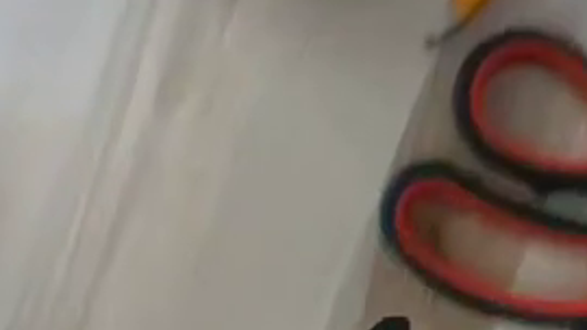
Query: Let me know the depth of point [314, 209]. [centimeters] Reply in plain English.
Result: Measured from the camera, point [314, 209] is 19.7 cm away.
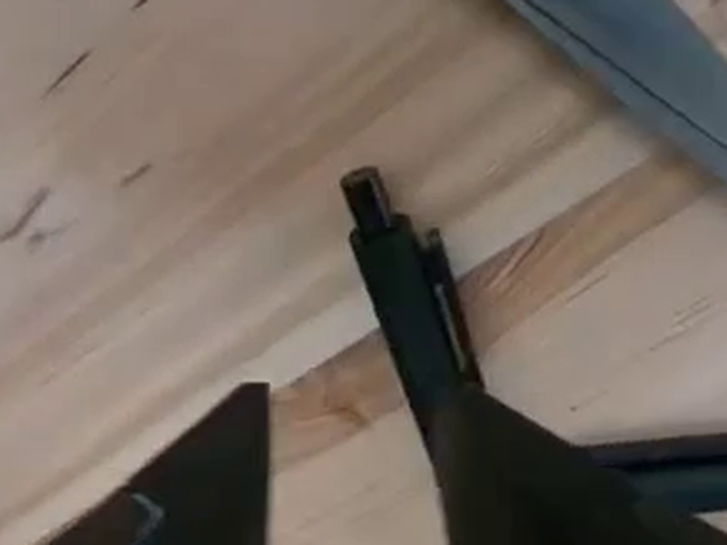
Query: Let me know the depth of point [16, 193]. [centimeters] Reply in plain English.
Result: Measured from the camera, point [16, 193] is 12.2 cm away.
